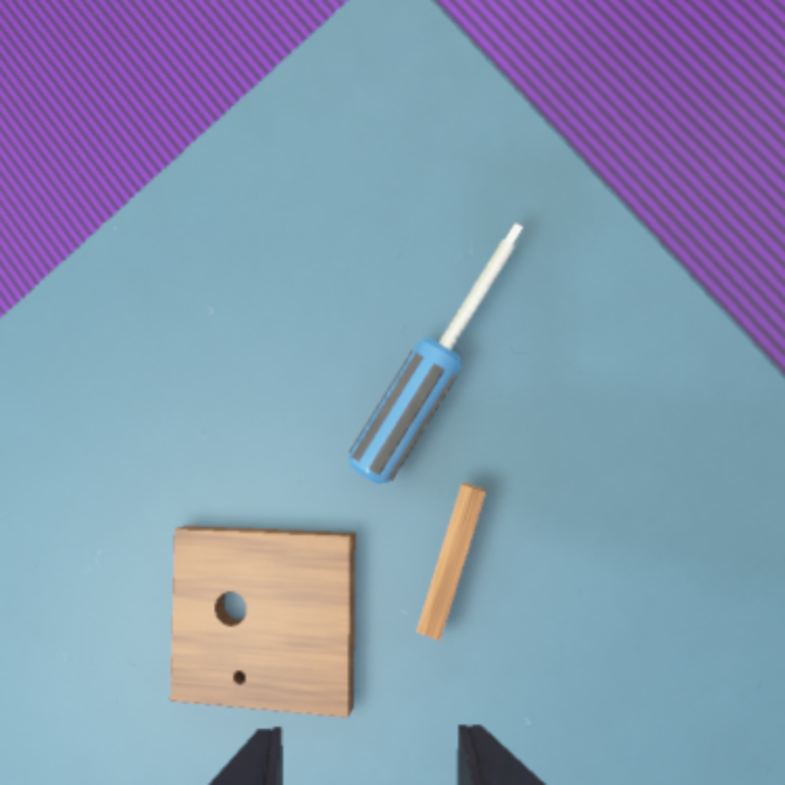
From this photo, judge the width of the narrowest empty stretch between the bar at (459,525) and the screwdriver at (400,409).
1.2 in.
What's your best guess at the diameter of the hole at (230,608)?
0.7 in.
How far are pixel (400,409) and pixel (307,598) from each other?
4.4 in.
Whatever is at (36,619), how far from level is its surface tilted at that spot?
0 degrees.
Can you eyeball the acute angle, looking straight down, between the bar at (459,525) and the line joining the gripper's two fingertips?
72 degrees.
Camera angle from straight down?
9 degrees.
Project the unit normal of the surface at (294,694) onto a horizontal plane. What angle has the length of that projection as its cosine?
90 degrees.
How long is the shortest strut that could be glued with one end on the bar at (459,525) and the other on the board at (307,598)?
1.4 in.
